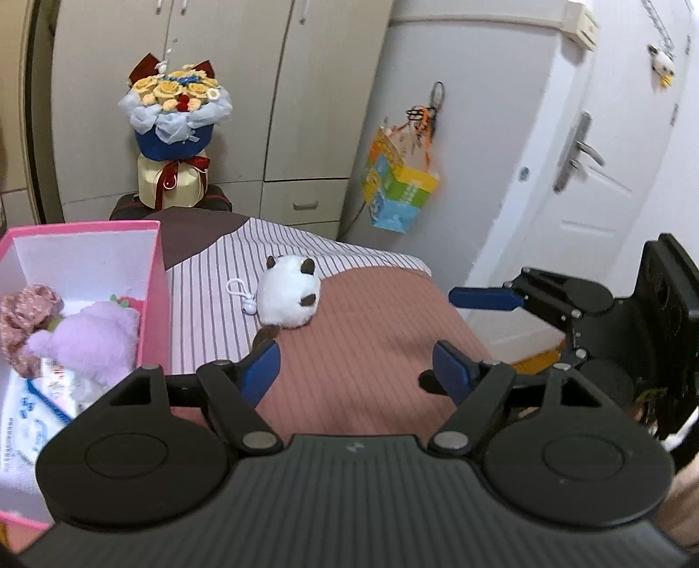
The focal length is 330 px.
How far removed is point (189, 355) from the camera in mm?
298

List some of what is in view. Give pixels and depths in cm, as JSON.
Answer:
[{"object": "pink box", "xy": [152, 261], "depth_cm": 24.0}, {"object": "colourful paper bag", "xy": [397, 192], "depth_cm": 80.7}, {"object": "flower bouquet", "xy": [174, 130], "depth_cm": 55.8}, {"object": "purple plush", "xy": [89, 338], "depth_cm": 18.5}, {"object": "white door", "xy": [611, 166], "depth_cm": 73.6}]

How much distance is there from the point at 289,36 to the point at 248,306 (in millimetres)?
850

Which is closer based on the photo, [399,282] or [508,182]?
[399,282]

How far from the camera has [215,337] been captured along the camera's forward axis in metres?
0.33

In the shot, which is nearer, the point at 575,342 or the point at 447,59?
the point at 575,342

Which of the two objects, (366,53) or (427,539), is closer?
(427,539)

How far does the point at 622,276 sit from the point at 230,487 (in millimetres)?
1675

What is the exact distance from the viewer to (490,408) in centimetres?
7.2

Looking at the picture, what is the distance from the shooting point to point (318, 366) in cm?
33.5

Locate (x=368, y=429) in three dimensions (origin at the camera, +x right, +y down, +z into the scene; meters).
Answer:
(0.015, 0.153, 0.285)

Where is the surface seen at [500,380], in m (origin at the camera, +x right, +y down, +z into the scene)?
(0.045, 0.034, 0.088)

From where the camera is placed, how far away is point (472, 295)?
0.24 metres

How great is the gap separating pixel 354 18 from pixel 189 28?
1.684ft

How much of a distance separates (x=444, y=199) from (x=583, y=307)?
2.199ft

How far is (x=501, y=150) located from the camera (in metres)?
0.64

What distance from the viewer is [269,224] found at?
59.2 cm

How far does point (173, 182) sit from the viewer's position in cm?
68.5
